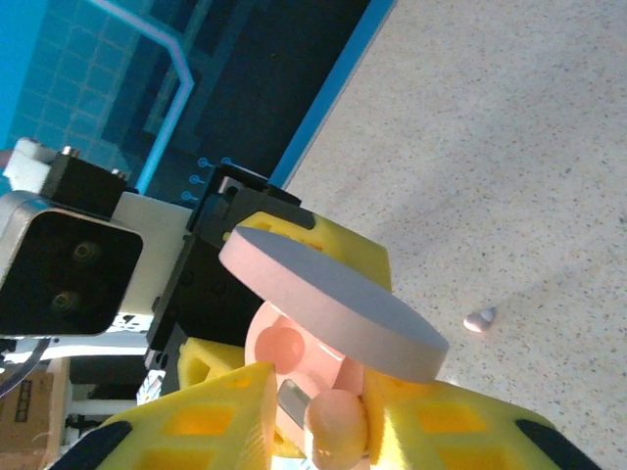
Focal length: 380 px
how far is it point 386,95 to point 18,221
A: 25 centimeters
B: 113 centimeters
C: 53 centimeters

C

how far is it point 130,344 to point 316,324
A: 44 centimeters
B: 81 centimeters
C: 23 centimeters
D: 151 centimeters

A

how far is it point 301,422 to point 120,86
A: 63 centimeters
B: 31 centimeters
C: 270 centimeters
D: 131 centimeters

A

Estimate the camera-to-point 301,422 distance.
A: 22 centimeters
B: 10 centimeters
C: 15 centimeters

B

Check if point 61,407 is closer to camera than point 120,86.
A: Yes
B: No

B

